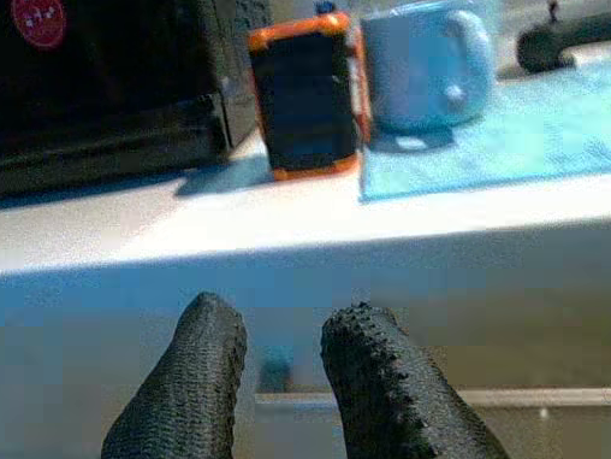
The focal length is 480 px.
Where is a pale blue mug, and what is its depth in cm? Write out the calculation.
Position in the image: (429, 47)
Edge pixels: (367, 72), (492, 59)
Size in the image = √((492 − 367)² + (72 − 59)²) = 126 px
Physical size ≈ 7.2 cm
Depth = focal length × physical size ÷ size in the image = 480 × 7.2 ÷ 126 = 27.4 cm
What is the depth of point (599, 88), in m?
0.316
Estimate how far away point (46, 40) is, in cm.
35.8
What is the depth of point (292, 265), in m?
0.224
